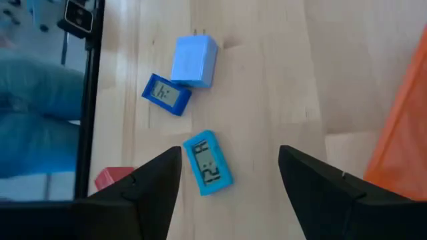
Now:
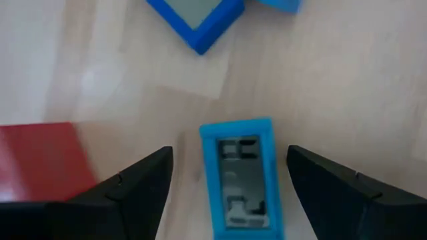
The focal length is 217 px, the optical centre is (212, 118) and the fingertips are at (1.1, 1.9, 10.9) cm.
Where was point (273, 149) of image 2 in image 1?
[213, 142]
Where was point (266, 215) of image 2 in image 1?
[219, 173]
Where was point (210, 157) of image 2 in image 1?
[190, 155]
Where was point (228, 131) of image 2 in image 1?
[194, 141]
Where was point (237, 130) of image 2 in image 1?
[197, 139]
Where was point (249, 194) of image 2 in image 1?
[210, 166]
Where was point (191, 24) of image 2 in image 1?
[171, 105]
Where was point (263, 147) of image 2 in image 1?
[209, 143]
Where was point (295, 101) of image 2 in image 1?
[221, 121]
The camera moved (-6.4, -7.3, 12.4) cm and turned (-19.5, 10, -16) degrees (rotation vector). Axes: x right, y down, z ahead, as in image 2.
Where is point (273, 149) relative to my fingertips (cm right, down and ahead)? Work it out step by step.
In image 1: (213, 142)
Lens distortion: small
Without the rotation = (213, 142) rotated by (19.5, -10, 16) degrees = (178, 62)
Disparity in x = 178 - 273 = -95 px
Pixels from centre = 178 - 212 = -34 px
Depth = (focal length * move right - pixels from centre * move ahead) / disparity = (217 * (-6.4) - (-34) * 12.4) / (-95) = (-1388.8 - (-421.6)) / (-95) = -967.2 / (-95) = 10.2 cm
Right of the camera = (x - centre x) * depth / focal length = (273 - 212) * 10.2 / 217 = 2.9 cm
Down from the camera = (y - centre y) * depth / focal length = (149 - 118) * 10.2 / 217 = 1.5 cm
Offset = (right, down, depth) - fingertips = (2.9, 1.5, 10.2) - (1.1, 1.9, 10.9) = (1.8, -0.4, -0.7) cm
Is that point where the fingertips would close? yes
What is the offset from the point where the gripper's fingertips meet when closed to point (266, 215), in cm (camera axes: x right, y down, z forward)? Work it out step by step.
In image 1: (219, 173)
Lens distortion: small
Without the rotation = (219, 173) rotated by (19.5, -10, 16) degrees = (176, 93)
Disparity in y = 93 - 215 = -122 px
Pixels from centre = 93 - 118 = -25 px
Depth = (focal length * move down - pixels from centre * move ahead) / disparity = (217 * (-7.3) - (-25) * 12.4) / (-122) = (-1584.1 - (-310)) / (-122) = -1274.1 / (-122) = 10.4 cm
Right of the camera = (x - centre x) * depth / focal length = (266 - 212) * 10.4 / 217 = 2.6 cm
Down from the camera = (y - centre y) * depth / focal length = (215 - 118) * 10.4 / 217 = 4.6 cm
Offset = (right, down, depth) - fingertips = (2.6, 4.6, 10.4) - (1.1, 1.9, 10.9) = (1.5, 2.7, -0.5) cm
Is that point where the fingertips would close? no
